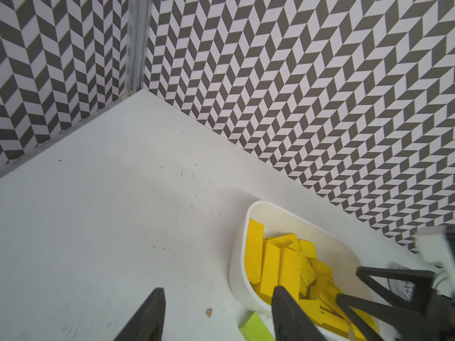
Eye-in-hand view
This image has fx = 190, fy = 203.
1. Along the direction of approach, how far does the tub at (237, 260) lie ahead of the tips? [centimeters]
12.9 cm
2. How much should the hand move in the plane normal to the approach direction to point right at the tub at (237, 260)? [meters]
right: 0.041 m and down: 0.122 m
